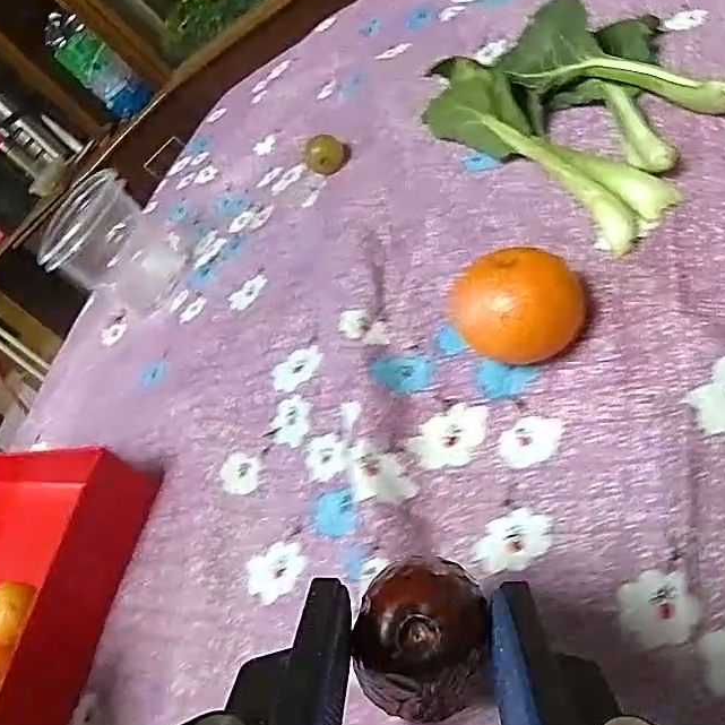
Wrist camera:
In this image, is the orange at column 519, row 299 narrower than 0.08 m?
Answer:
yes
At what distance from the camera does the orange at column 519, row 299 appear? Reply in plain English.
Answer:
Somewhere near 0.185 m.
